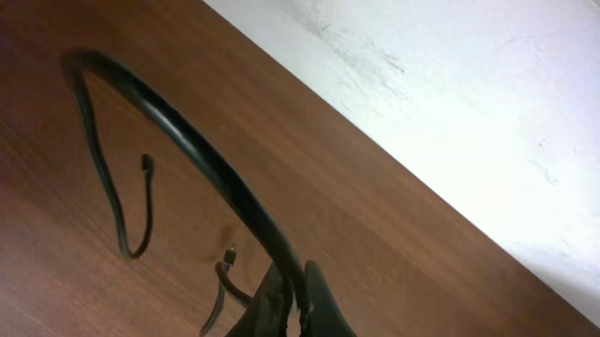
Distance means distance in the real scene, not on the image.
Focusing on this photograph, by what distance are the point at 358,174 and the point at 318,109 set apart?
144 millimetres

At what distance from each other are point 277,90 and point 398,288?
417 millimetres

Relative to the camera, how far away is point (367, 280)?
51.7 cm

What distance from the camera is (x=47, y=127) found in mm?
438

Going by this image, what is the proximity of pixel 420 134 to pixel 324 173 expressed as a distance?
0.574 feet

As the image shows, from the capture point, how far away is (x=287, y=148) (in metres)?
0.539

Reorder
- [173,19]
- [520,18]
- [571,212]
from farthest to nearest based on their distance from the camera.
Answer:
[173,19] → [571,212] → [520,18]

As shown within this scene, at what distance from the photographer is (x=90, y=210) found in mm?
425

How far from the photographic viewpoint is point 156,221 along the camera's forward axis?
447 mm

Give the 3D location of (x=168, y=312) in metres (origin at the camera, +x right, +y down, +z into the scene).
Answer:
(-0.184, 0.198, 0.420)

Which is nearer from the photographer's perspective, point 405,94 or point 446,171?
point 405,94

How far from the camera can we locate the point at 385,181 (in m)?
0.581

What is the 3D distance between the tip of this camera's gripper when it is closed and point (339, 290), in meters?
0.440

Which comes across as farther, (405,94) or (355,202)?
(355,202)

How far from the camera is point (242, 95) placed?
54.2 cm

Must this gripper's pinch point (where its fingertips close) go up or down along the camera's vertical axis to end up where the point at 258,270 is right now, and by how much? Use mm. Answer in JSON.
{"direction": "down", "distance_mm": 121}

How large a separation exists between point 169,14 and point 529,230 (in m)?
0.747

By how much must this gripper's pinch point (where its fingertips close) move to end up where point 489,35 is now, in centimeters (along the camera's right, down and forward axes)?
(20.7, -18.0, 23.3)

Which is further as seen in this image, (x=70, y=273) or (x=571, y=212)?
(x=571, y=212)

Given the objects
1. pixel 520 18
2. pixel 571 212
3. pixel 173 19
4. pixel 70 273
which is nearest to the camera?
pixel 520 18

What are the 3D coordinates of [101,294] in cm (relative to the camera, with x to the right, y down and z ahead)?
(-26.6, 16.7, 40.3)

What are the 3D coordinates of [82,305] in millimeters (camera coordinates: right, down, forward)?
(-285, 178, 394)

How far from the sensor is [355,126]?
0.594 meters

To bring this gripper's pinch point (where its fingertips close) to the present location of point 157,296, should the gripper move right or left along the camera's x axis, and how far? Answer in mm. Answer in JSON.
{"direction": "left", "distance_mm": 199}

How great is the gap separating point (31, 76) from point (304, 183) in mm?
447

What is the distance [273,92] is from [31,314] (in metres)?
0.469

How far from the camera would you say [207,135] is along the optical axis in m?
0.504
